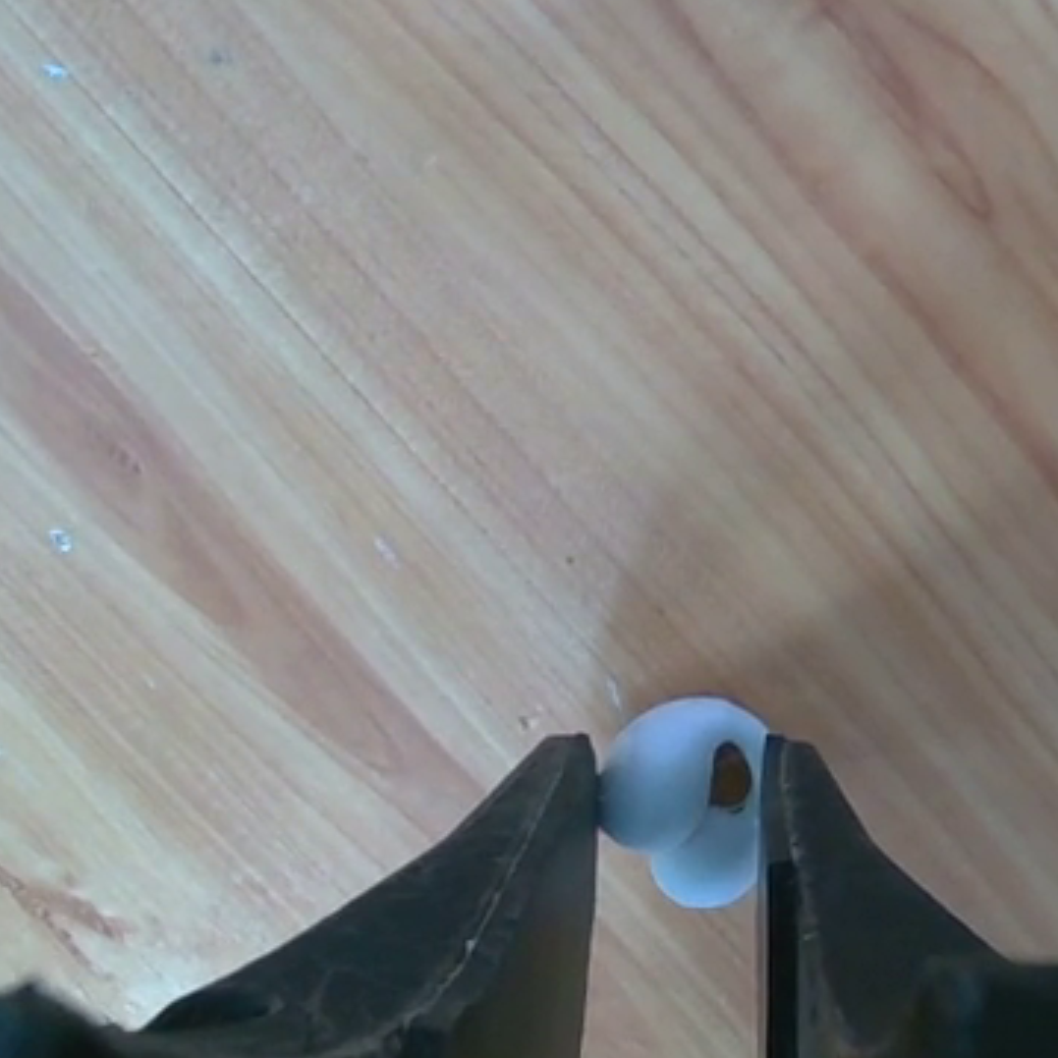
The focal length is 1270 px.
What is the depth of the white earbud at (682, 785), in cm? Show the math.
Actual span ≈ 2.4 cm
Edges: (676, 899), (688, 699)
Span in the image = √((688 − 676)² + (899 − 699)²) = 200 px
Depth = focal length × actual span / span in the image = 1270 × 2.4 / 200 = 15.2 cm
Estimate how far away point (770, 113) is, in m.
0.128
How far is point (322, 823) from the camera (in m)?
0.172
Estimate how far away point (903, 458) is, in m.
0.139
